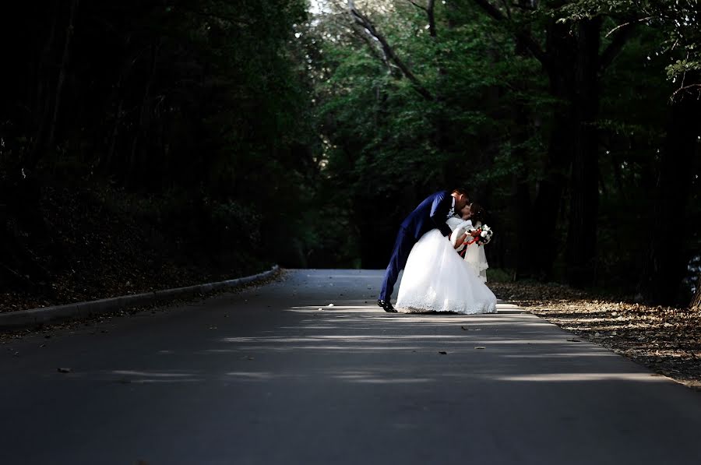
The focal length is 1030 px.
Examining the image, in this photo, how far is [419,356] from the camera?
36.7ft

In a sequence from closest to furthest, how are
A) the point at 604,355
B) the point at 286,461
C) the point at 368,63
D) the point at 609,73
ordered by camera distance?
the point at 286,461
the point at 604,355
the point at 609,73
the point at 368,63

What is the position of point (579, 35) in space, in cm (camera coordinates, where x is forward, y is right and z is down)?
(2758, 613, -526)

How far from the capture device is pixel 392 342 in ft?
41.8

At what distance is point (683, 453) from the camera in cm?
625

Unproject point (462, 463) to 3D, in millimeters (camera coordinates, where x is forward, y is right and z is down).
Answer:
(5914, 640, 1325)

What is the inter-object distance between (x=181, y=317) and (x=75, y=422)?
10164 mm

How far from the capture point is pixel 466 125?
143 feet

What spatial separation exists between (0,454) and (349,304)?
15.0 m

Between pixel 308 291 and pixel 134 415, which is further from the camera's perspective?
pixel 308 291

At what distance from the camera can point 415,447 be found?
6340 mm

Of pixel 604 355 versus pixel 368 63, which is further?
pixel 368 63

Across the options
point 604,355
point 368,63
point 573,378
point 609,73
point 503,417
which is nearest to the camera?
point 503,417

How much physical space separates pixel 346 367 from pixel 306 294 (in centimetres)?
1540

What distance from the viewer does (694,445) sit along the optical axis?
6516mm

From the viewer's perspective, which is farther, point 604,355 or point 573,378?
point 604,355

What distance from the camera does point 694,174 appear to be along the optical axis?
2961 centimetres

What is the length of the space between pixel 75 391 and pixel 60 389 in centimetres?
21

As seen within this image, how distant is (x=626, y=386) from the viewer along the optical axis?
901 cm

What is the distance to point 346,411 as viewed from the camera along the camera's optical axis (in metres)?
7.61

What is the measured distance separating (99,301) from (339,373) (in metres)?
8.87

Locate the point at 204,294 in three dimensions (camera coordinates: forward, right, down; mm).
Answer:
(25109, -3552, 1497)

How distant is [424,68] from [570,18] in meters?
25.5
